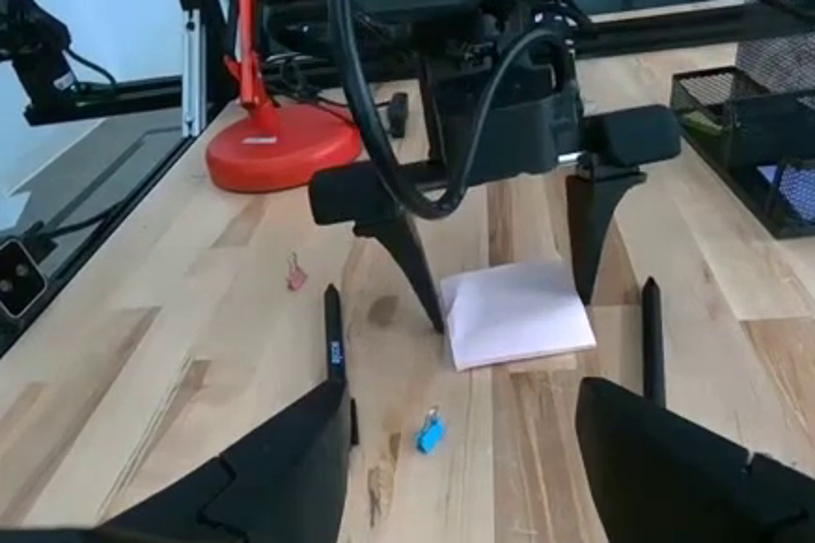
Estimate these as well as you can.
Operator: How far are you from the blue clip? Measure from the fingertips.
Robot: 18.6 cm.
Operator: Where does the organizer @ (797, 127) sit, left or right, with respect to the gripper?
Robot: Right.
Operator: From the tips of the fingers, how far forward along the approach axis is the organizer @ (797, 127)?
Robot: 35.9 cm.
Operator: how far is the organizer @ (797, 127) off the gripper line vertically in the hand cam
Robot: Up: 1.9 cm.
